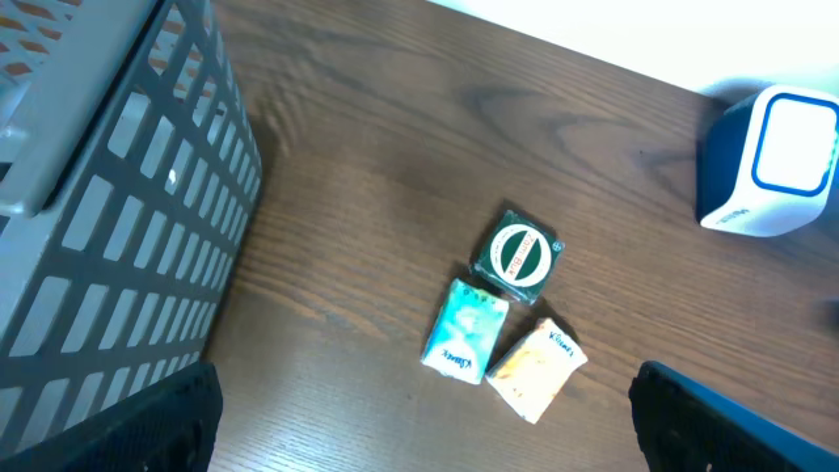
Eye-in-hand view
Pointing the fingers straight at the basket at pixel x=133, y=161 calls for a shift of 11.3 cm to the left and 2.6 cm up.
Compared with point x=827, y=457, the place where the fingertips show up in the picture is higher.
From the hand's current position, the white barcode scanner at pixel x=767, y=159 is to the right.
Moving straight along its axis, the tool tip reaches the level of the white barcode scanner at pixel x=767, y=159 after 29.4 cm.
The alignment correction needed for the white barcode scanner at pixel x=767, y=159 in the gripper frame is 30.4 cm to the right and 3.0 cm down.
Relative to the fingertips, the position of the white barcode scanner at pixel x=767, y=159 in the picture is higher.
